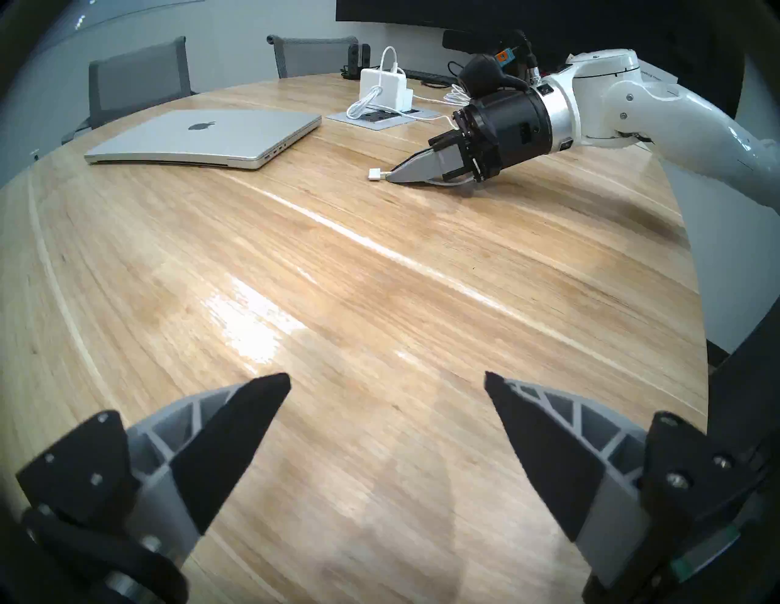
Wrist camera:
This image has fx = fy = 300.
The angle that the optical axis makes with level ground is 45 deg.
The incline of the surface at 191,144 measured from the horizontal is 0 deg.
